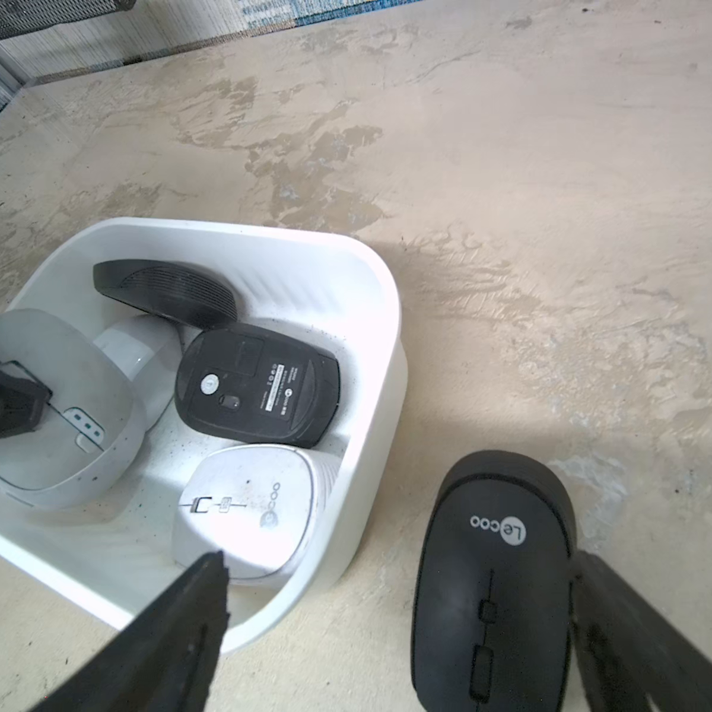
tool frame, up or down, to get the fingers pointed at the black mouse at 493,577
down
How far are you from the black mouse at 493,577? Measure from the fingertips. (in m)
0.068
